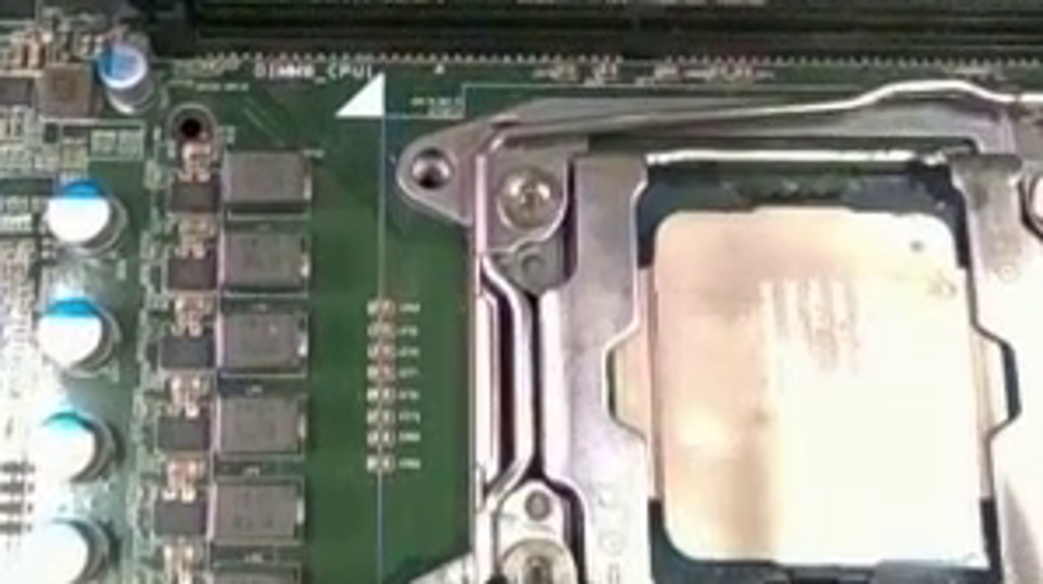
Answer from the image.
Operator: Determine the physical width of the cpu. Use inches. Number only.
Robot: 1.7
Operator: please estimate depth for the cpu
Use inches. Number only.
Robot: 6.8
